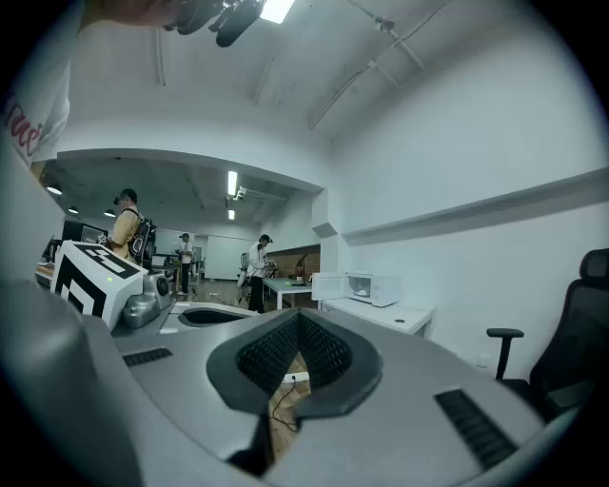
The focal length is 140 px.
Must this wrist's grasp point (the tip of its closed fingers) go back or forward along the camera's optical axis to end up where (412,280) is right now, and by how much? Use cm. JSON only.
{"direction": "forward", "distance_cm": 97.7}

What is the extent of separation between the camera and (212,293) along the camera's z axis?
11.583 ft

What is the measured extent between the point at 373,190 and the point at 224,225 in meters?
5.776

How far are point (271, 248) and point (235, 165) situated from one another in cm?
337.7

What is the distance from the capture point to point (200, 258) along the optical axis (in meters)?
5.171

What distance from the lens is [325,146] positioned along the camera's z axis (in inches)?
81.80

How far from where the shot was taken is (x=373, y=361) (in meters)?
0.046

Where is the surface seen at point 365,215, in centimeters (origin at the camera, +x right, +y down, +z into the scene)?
(66.6, -26.2, 147.2)

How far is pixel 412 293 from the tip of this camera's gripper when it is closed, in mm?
1425

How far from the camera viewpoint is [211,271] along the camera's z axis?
5096 mm

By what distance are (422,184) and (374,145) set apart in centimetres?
81.1

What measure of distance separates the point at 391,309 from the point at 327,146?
237.5cm

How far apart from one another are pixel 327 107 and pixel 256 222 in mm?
5305

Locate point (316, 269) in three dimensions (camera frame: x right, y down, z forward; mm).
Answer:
(217, 534, 2518)

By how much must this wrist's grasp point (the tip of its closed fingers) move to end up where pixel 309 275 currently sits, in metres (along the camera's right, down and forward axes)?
(0.107, 0.590, 2.434)

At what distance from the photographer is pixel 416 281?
3.450 feet

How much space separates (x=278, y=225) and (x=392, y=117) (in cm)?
366.0

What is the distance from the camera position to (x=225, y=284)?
4783 mm

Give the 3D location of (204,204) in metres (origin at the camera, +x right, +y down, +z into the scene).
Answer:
(-3.994, -1.425, 4.988)

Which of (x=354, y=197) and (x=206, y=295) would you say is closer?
(x=354, y=197)

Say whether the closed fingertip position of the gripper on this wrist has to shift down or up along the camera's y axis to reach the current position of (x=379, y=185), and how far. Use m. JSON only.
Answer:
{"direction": "up", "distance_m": 0.620}

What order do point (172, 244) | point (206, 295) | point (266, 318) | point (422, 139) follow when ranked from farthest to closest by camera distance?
point (172, 244)
point (206, 295)
point (422, 139)
point (266, 318)

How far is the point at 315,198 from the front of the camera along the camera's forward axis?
2.124m

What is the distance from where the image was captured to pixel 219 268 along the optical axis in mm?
5245

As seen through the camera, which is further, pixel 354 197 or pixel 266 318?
pixel 354 197

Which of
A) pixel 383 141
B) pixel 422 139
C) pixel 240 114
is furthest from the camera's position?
pixel 240 114
